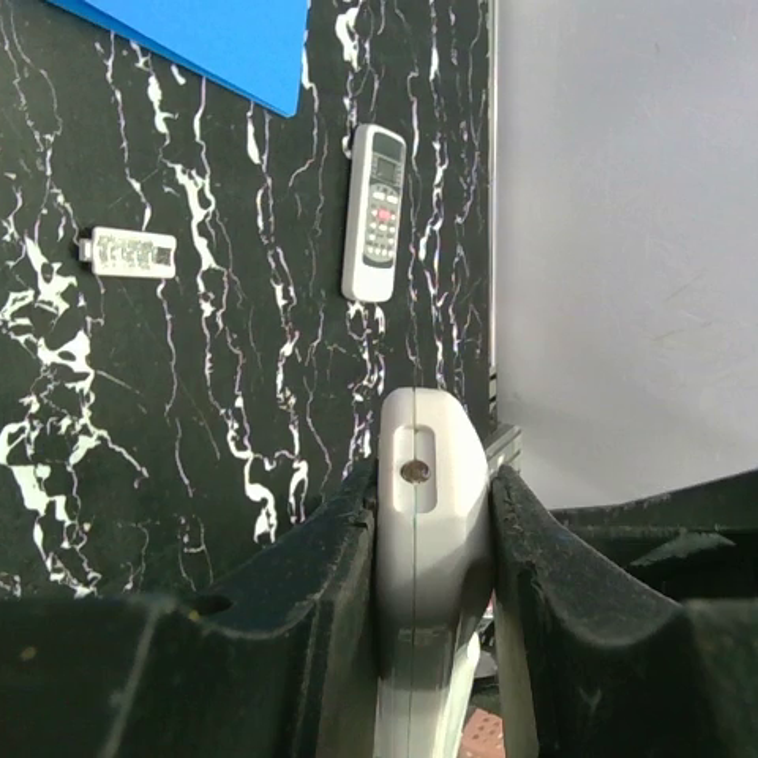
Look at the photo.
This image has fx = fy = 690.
Along its longest axis, the white remote control near [379, 149] measures 13 cm.
Relative to the camera, the white remote control near [379, 149] sits at a depth of 53 cm.
